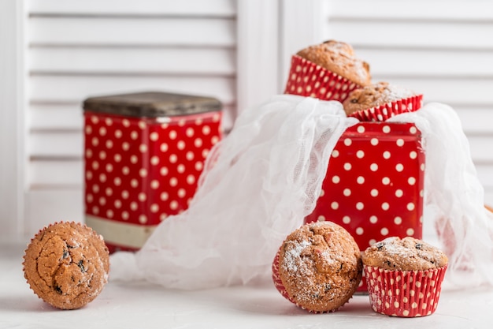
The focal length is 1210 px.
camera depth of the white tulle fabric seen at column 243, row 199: 109.4cm
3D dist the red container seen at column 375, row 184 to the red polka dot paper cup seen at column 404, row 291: 11.2cm
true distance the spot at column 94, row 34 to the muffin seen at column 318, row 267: 43.9cm
